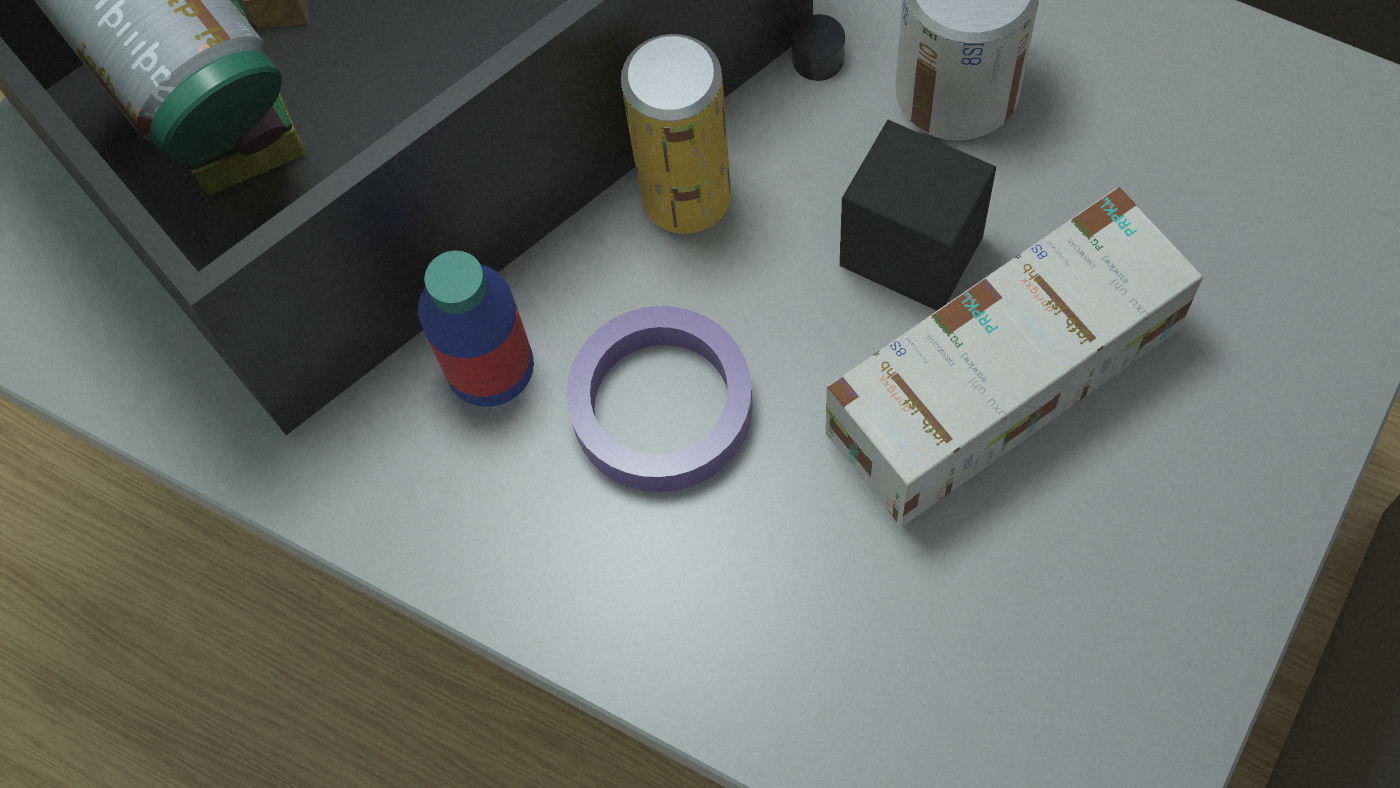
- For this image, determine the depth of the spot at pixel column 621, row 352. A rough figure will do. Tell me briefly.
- Around 1018 millimeters.
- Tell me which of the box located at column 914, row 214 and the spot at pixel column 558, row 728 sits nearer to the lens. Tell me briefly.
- The box located at column 914, row 214 is in front.
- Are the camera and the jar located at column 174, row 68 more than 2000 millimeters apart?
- No.
